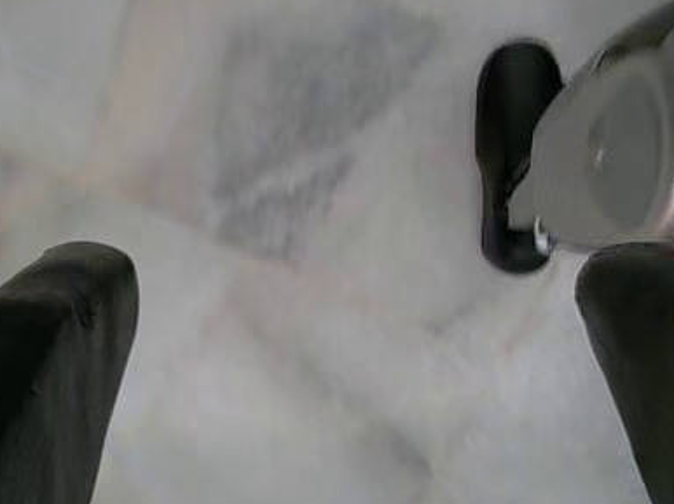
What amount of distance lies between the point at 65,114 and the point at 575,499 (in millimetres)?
564

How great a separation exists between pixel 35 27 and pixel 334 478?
18.61 inches

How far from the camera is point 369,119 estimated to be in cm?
59.1

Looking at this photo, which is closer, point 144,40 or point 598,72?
point 598,72

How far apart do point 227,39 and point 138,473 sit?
1.308ft

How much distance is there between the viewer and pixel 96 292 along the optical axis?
0.278 feet

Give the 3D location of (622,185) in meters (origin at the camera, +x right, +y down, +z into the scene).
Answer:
(0.103, -0.024, 0.259)

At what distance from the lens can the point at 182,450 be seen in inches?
25.59

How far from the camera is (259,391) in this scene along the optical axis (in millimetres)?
639

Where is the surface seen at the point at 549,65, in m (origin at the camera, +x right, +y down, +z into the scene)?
(0.167, -0.148, 0.560)

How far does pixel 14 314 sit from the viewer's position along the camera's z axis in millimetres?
73

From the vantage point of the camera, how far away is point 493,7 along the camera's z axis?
0.573m

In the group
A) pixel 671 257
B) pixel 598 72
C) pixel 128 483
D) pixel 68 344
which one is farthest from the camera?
pixel 128 483

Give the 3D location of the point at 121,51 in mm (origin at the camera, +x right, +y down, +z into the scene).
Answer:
(-180, -168, 580)

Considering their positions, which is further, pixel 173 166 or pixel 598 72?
pixel 173 166

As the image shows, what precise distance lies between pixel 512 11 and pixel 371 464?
0.411 metres

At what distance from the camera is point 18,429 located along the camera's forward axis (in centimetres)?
6.1

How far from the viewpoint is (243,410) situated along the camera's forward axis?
64.4 cm

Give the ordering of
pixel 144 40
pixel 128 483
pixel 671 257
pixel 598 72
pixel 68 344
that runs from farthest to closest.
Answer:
pixel 128 483 > pixel 144 40 > pixel 598 72 > pixel 671 257 > pixel 68 344

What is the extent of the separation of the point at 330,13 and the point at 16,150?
294mm

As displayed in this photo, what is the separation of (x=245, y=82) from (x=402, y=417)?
1.057 ft

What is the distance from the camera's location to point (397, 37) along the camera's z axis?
57.7 centimetres

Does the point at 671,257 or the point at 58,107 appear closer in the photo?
the point at 671,257
